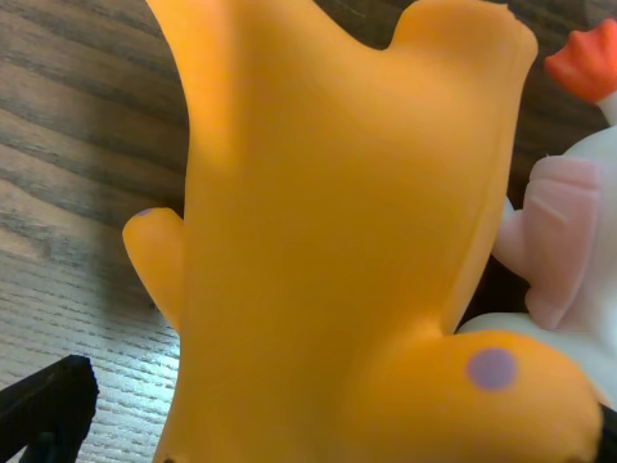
Q1. Looking at this photo, what's the depth of point x=44, y=273?
A1. 4.7 inches

Q2. Estimate how far from the lens point x=41, y=349 is.
A2. 4.8 inches

Q3. Tell me the distance from the viewpoint to point x=286, y=275.
A3. 2.9 inches

Q4. Measure point x=321, y=254 to point x=41, y=349, straight line.
A4. 4.1 inches

Q5. Depth to point x=390, y=181, please.
A5. 2.7 inches

Q6. How far into the scene is point x=169, y=160, counting from the camera?
A6. 4.6 inches

Q7. What depth would a depth sensor at the camera report for point x=321, y=254?
A7. 2.8 inches

